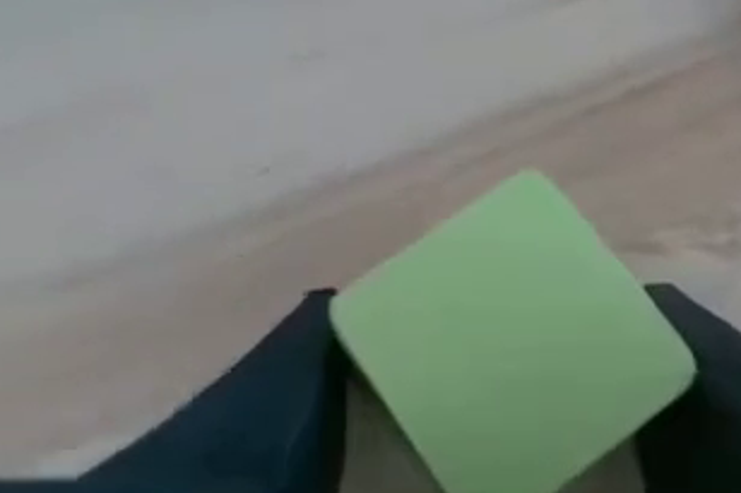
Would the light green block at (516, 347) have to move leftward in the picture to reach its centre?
yes
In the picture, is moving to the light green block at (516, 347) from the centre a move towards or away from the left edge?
away from
